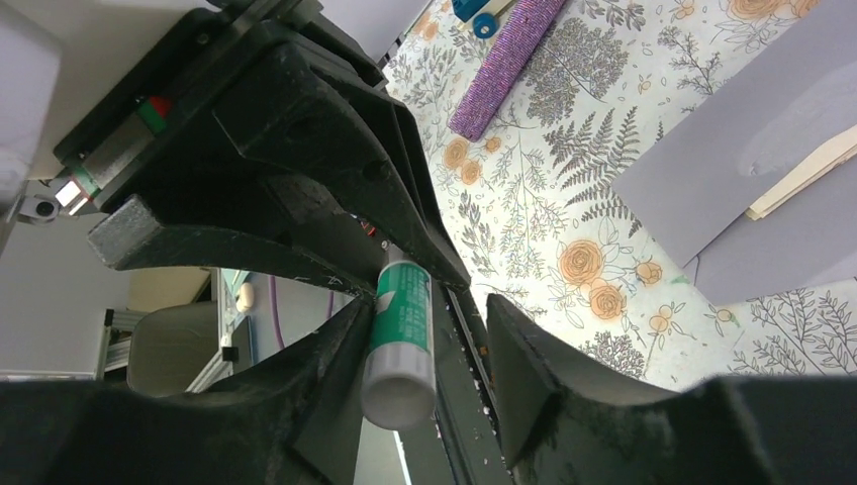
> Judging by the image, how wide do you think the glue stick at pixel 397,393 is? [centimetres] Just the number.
1.8
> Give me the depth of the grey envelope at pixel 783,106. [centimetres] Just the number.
29.1
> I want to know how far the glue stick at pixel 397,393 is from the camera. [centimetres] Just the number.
10.9
